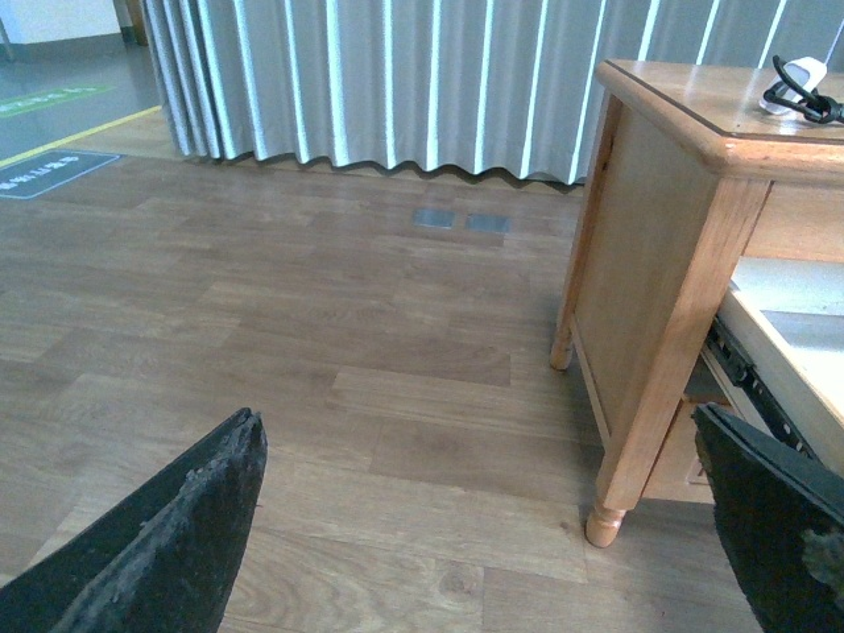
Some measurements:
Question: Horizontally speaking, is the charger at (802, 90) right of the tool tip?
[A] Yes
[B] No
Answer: [A]

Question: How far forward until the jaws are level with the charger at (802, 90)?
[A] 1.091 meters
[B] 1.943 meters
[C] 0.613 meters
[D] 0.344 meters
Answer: [D]

